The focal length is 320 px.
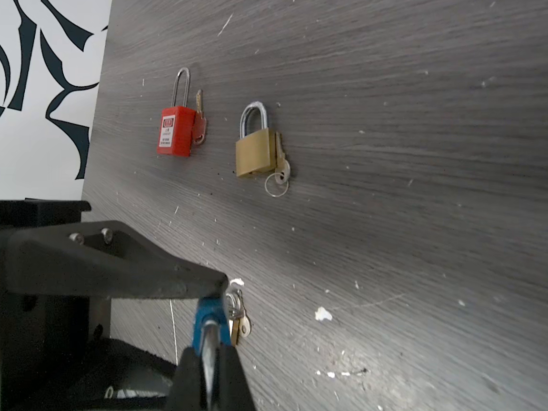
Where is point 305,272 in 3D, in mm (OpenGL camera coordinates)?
(16, -38, -207)

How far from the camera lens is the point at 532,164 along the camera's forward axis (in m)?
0.141

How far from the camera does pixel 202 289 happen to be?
0.122 metres

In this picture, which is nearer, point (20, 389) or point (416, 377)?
point (20, 389)

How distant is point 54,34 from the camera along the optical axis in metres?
0.556

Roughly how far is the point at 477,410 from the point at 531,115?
10.8 centimetres

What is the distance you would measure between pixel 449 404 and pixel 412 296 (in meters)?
0.039

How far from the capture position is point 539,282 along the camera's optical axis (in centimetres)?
13.9

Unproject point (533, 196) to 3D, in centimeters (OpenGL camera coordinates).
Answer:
(9.3, 0.4, -14.1)

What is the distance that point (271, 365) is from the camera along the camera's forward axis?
0.220m

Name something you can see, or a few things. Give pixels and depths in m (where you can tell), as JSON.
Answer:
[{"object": "brass padlock", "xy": [254, 153], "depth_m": 0.230}, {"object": "key", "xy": [238, 325]}, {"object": "shackle", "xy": [207, 348], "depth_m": 0.090}, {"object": "red padlock", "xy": [175, 133], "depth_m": 0.298}]

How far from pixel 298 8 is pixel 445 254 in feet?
0.568

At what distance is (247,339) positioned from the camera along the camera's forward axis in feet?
0.778

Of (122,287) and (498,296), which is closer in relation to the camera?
(122,287)

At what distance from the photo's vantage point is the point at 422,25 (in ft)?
0.558

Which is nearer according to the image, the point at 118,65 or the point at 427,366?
the point at 427,366

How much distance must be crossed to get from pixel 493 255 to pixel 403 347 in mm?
54

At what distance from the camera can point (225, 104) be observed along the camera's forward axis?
277 millimetres
